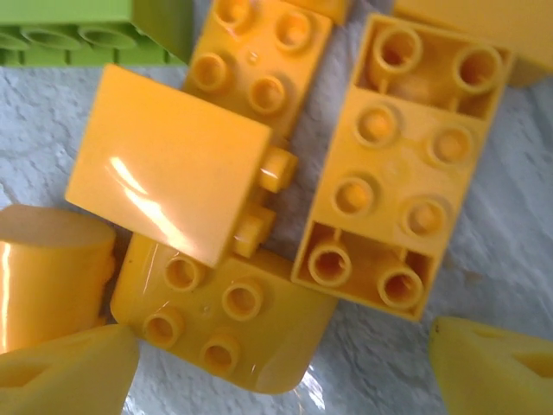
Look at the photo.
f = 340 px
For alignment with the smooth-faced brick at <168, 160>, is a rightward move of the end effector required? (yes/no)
No.
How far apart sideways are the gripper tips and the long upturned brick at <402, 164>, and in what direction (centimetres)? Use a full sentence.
In the left-right direction, the long upturned brick at <402, 164> is displaced from the claw by 2.6 centimetres right.
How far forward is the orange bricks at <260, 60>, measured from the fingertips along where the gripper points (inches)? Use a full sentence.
The approach-axis offset between the TCP and the orange bricks at <260, 60> is 0.9 inches.
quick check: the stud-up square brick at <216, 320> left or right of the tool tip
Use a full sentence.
The stud-up square brick at <216, 320> lies to the gripper's left.
